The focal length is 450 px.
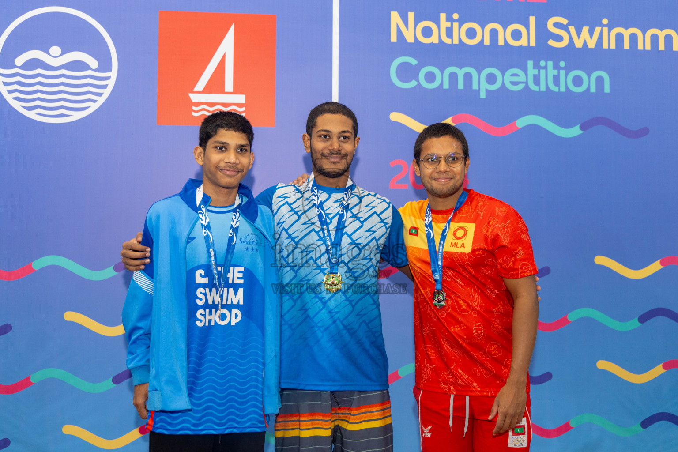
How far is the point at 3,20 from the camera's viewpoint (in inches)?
110

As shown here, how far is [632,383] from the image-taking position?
3.05 meters

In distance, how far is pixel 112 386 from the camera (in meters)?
2.80

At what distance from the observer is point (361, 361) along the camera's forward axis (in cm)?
194

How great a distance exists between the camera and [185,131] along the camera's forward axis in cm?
288

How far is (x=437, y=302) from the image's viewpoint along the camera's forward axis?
1912 millimetres

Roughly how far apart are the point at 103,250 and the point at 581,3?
3.56m

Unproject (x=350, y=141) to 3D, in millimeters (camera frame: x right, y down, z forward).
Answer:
(54, -389, 2076)

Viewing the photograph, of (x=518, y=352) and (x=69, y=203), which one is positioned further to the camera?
(x=69, y=203)

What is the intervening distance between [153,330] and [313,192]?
88 cm

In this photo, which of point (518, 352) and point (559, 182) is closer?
point (518, 352)

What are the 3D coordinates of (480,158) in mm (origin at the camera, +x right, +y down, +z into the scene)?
(951, -451, 3021)

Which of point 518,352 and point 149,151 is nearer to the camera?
point 518,352

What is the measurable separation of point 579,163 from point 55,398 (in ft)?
12.2

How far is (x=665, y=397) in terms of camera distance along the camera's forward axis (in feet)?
10.1

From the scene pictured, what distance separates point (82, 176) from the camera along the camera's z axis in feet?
9.32

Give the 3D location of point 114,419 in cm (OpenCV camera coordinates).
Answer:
(-139, 120, 280)

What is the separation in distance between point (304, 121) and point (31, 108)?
1706 mm

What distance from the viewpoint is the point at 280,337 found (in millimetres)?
1937

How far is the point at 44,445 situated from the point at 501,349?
2758 mm

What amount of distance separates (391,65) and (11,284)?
277cm
